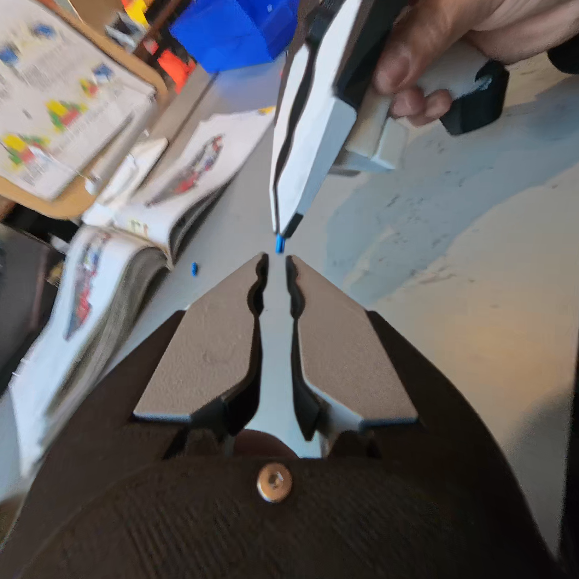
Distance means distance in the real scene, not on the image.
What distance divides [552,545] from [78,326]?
0.417m

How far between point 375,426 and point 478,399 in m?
0.109

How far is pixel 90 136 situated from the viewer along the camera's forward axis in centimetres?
44.5

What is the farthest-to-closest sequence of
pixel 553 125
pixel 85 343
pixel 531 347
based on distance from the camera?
pixel 85 343
pixel 553 125
pixel 531 347

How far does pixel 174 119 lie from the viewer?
24.24 inches

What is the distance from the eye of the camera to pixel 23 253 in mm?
435

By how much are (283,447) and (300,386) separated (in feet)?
0.410

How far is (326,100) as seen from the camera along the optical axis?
0.117 metres

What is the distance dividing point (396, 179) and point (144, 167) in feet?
1.720

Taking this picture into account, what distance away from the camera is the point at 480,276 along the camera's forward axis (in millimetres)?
167

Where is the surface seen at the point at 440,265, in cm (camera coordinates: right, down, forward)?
(9.4, -1.5, 18.1)

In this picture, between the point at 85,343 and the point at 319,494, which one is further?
the point at 85,343

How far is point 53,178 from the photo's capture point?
413mm

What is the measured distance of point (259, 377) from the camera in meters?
0.082

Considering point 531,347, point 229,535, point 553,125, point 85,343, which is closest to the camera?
point 229,535

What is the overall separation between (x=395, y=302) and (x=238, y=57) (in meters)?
0.579

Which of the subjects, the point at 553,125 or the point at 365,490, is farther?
the point at 553,125

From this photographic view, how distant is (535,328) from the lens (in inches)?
5.69

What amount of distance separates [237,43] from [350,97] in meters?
0.525

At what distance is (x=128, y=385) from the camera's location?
0.228ft

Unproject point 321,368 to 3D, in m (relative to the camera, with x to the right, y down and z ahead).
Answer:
(0.008, 0.021, 0.076)

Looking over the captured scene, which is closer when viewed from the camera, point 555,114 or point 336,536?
point 336,536

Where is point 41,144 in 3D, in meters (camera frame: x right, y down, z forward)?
(-0.379, -0.222, 0.414)
